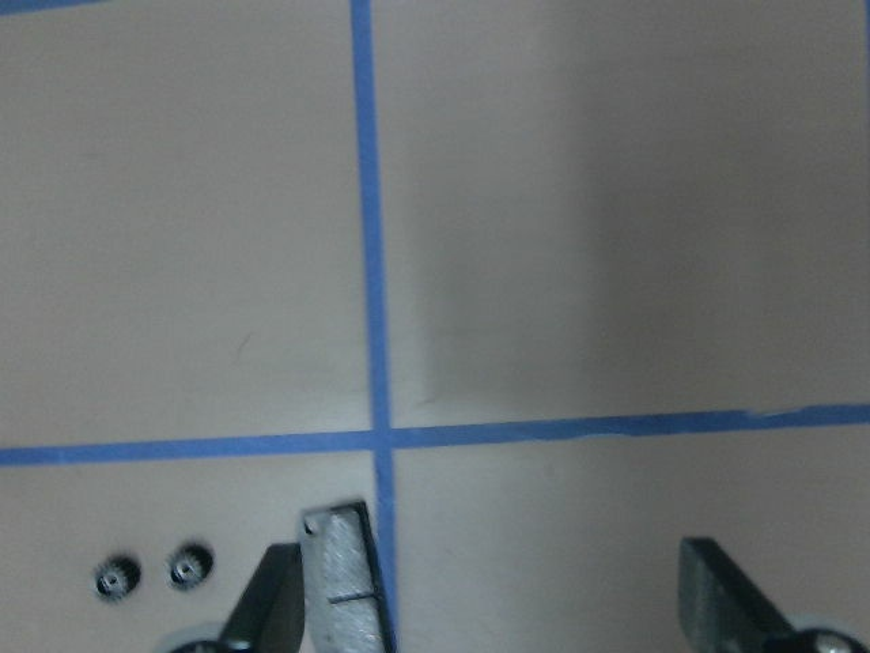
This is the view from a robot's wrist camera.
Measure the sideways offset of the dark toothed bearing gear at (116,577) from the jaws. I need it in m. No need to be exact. Left by 0.18 m.
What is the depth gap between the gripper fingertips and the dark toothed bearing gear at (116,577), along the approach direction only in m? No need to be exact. ~0.15 m.
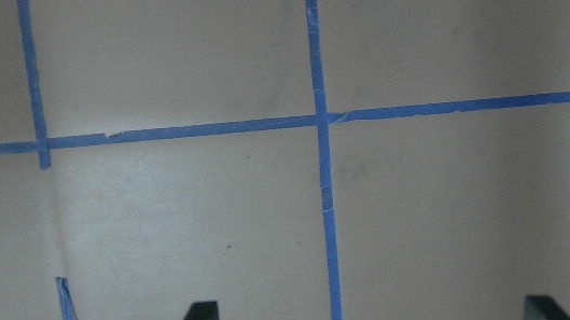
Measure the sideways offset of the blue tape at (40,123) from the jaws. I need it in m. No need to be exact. Left by 0.27 m.
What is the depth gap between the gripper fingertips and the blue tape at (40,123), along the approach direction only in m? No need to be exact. ~0.28 m.
